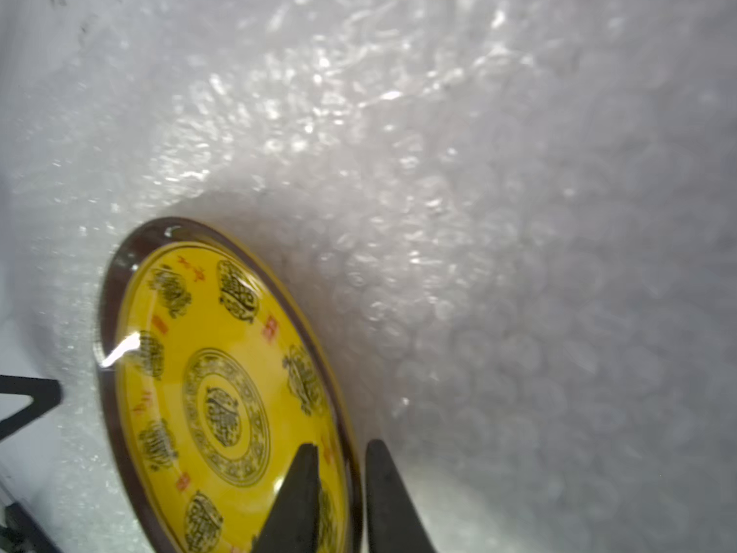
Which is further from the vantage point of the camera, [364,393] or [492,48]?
[364,393]

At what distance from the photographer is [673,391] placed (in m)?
0.08

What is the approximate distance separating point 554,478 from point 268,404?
0.307ft

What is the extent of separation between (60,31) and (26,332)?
0.786ft

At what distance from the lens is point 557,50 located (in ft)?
0.26

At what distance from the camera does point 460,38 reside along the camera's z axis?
3.37 inches

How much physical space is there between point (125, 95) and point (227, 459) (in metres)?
0.17

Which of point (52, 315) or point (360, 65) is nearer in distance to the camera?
point (360, 65)

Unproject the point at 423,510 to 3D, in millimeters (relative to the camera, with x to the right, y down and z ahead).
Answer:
(18, 72, 111)

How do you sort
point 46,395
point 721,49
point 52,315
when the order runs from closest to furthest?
point 721,49, point 46,395, point 52,315

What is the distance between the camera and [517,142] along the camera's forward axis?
3.31 inches

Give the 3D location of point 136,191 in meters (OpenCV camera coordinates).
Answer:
(-0.119, -0.041, 0.159)

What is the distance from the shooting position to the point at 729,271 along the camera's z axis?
72mm

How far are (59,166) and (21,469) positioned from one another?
1.107 feet

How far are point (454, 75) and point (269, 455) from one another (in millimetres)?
135

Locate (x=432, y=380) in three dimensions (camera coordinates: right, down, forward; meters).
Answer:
(0.019, 0.030, 0.103)

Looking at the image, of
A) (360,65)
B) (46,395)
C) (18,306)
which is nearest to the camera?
(360,65)

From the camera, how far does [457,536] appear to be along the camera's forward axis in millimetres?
107

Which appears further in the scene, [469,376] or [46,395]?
[46,395]

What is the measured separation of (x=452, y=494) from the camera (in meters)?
0.11

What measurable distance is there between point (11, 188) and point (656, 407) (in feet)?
1.31

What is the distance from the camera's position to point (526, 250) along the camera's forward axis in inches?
3.42

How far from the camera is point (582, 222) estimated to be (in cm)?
8.1
